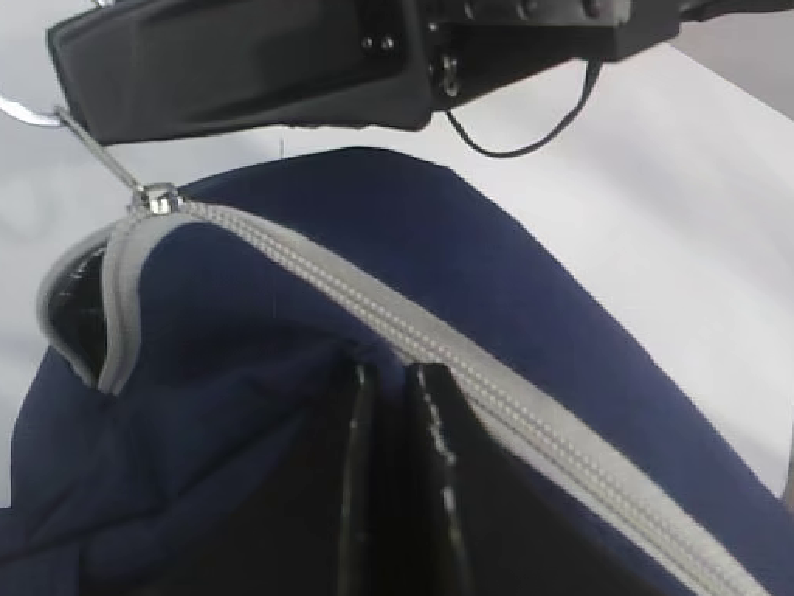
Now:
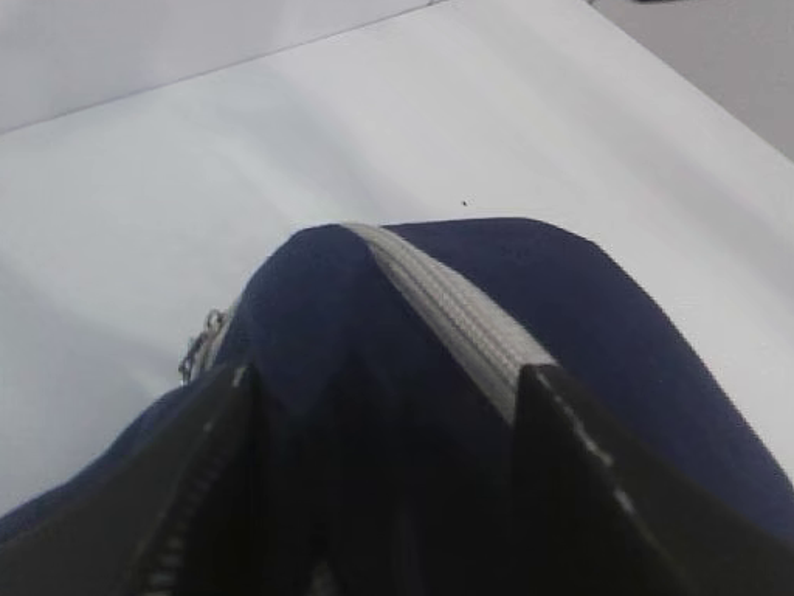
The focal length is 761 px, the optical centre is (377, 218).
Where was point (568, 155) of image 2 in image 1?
hidden
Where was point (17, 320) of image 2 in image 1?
out of view
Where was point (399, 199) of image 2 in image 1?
hidden
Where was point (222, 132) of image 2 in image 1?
out of view
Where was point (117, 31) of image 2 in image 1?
out of view
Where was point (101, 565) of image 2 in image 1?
on the gripper
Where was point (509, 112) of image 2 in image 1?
out of view
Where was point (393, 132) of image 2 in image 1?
hidden
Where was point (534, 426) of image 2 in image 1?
on the gripper
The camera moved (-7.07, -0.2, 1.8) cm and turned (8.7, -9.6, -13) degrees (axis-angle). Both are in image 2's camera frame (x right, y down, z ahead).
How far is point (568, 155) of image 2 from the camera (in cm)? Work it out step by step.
In image 1: hidden, so can't triangulate
Depth ≈ 60.7 cm
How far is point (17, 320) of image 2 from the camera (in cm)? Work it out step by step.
In image 1: out of view, so can't triangulate
Depth ≈ 36.0 cm
